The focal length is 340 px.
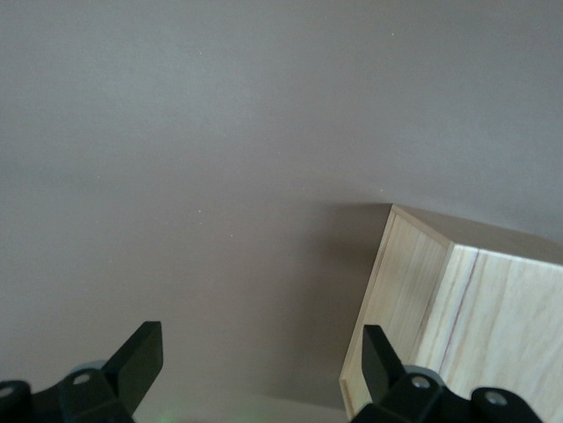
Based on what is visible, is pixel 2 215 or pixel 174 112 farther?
pixel 2 215

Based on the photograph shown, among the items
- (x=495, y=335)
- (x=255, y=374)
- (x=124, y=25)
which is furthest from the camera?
(x=255, y=374)

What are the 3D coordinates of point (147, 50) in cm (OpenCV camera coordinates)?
(-20.7, -24.8, 51.1)

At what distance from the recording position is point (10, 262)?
587 mm

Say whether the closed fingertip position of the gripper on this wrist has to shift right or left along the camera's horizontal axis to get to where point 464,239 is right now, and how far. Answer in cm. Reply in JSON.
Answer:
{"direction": "right", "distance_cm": 22.0}

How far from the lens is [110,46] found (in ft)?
1.672

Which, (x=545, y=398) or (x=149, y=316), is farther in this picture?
(x=149, y=316)

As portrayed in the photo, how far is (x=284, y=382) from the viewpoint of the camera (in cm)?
64.4

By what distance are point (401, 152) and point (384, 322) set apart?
265 mm

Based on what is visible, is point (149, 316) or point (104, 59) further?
point (149, 316)

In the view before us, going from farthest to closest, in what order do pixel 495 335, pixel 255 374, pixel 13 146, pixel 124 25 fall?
pixel 255 374, pixel 13 146, pixel 124 25, pixel 495 335

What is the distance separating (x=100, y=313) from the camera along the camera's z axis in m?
0.610

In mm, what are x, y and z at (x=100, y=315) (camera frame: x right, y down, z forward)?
(-331, 181, 611)

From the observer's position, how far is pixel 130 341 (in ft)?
0.446

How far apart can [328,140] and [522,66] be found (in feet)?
1.035

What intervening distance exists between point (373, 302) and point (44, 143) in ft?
1.946

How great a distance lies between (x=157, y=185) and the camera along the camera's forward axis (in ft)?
1.831

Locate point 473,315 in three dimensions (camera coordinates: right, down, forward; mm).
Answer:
(211, 112, 377)

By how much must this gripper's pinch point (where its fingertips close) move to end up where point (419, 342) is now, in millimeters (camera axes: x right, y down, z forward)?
(165, 83, 224)

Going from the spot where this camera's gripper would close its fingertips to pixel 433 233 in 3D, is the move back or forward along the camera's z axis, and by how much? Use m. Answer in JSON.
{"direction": "forward", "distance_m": 0.245}

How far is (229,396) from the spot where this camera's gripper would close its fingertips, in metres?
0.571

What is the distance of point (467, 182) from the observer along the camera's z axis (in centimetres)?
56.0

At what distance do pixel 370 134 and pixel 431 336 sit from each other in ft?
1.016

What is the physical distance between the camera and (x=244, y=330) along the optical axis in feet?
2.031

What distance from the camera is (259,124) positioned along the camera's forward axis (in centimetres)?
53.7

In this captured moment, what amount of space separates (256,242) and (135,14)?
0.393m

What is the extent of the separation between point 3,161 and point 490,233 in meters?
0.763
